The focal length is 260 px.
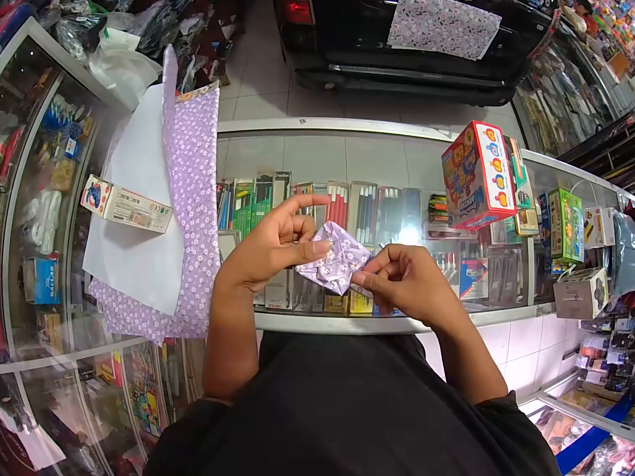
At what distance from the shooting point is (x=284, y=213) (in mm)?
306

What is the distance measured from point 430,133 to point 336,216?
0.297 meters

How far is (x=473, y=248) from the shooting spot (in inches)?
23.43

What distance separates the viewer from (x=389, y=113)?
153.3 centimetres

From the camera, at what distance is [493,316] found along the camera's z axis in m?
0.363

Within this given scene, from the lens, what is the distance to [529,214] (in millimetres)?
386

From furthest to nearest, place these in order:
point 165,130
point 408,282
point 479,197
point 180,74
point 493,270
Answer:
point 180,74, point 493,270, point 165,130, point 479,197, point 408,282

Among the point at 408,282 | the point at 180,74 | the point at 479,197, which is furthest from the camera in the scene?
the point at 180,74

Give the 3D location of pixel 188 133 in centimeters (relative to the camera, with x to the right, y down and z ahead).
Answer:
(-26.6, -21.5, 44.4)

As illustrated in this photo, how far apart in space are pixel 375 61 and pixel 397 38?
99.3cm

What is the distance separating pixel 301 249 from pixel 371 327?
19.1 centimetres

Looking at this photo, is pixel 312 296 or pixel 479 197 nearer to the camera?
pixel 479 197

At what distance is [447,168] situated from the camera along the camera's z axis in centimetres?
39.8

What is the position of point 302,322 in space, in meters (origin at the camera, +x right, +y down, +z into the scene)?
(-0.023, 0.129, 0.378)

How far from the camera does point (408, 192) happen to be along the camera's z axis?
611 millimetres

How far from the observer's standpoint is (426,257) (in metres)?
0.277

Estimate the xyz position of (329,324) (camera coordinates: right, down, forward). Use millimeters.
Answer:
(19, 133, 379)

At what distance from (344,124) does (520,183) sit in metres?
0.333

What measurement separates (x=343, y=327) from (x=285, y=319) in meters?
0.090

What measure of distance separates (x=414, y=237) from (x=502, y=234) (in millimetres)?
261

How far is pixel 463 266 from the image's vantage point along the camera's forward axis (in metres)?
0.566

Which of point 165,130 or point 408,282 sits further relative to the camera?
point 165,130

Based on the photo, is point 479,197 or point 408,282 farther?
point 479,197
